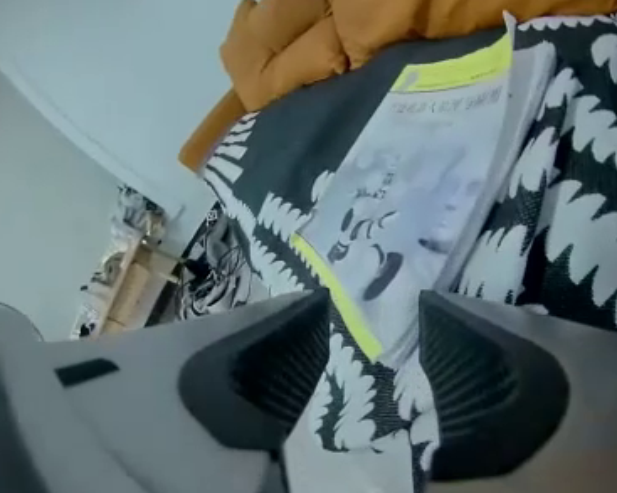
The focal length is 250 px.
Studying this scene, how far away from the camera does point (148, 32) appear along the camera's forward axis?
1.344 meters

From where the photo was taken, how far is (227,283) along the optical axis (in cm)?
145.0

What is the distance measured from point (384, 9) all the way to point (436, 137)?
0.282 m

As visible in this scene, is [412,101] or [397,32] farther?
[397,32]

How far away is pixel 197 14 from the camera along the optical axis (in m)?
1.050

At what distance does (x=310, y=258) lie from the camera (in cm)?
27.6

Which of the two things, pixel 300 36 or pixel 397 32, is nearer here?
pixel 397 32

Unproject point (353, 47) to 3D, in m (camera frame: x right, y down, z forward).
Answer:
(0.076, -0.398, 0.406)

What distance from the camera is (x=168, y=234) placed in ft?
6.759

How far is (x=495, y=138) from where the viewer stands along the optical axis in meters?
0.138

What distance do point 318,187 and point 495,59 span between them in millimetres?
250

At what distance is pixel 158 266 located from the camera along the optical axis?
5.613 ft

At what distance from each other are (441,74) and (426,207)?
15.1 centimetres

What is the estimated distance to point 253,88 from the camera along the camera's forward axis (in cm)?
93.9

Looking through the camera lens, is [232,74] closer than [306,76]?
No

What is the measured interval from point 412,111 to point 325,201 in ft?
0.443

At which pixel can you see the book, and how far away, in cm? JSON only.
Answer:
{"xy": [421, 187], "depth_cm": 18.2}

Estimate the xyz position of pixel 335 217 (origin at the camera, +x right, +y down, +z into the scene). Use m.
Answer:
(0.027, -0.028, 0.258)
